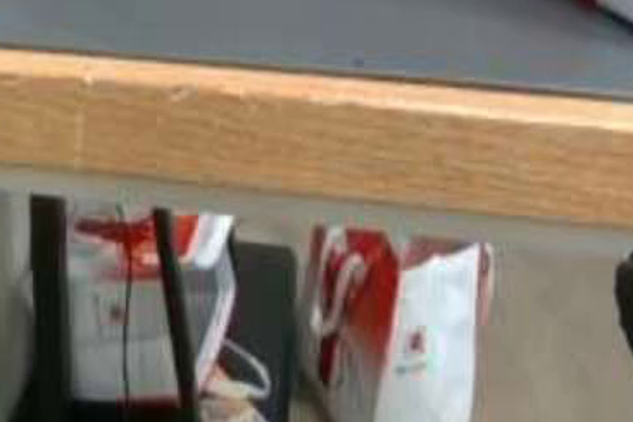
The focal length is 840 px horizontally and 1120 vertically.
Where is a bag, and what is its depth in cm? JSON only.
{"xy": [390, 309], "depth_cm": 128.0}
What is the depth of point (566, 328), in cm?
164.3
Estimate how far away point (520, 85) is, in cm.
25.9
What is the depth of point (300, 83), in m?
0.256
